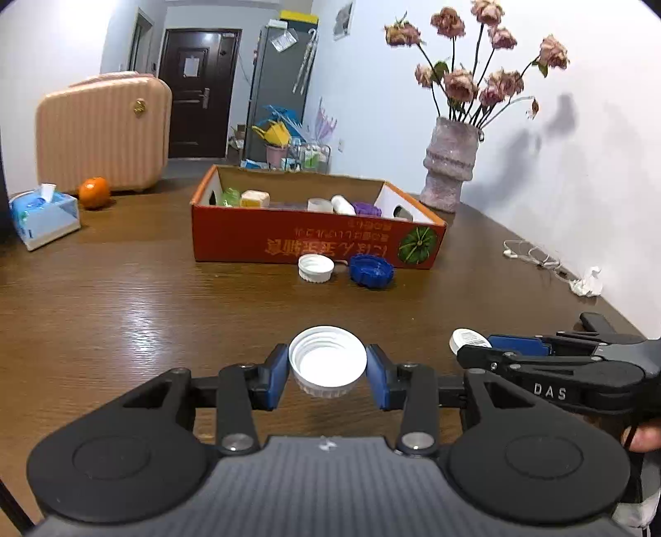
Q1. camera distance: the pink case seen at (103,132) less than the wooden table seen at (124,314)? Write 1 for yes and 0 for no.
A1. 0

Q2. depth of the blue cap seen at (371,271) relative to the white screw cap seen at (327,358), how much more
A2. 22.7 cm

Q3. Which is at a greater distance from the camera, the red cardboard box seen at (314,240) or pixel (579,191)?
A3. pixel (579,191)

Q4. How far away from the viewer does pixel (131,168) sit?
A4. 48.5 cm

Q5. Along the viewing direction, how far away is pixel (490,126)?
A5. 78.7 cm

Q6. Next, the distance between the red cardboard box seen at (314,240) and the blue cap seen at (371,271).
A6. 7.9 cm

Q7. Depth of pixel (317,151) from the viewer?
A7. 207.3 cm

